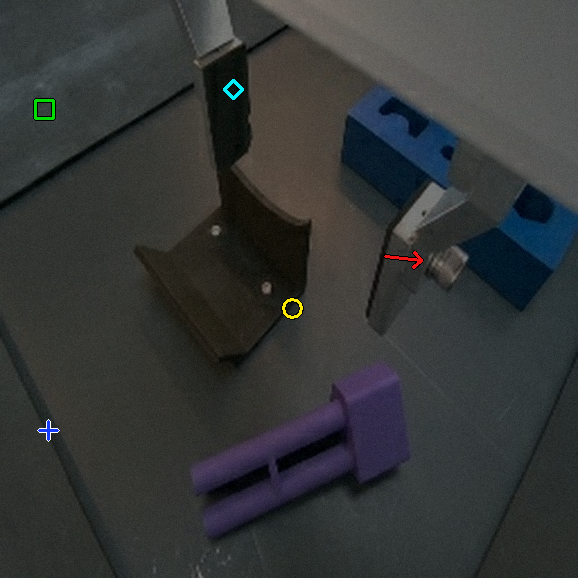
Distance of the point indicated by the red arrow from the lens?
The depth is 11.3cm.
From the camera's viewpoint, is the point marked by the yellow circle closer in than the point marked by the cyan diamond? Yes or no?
No
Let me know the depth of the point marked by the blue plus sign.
Its depth is about 28.4cm.
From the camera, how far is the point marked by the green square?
About 40.0cm from the camera.
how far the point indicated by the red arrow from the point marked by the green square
My estimate is 45.3cm.
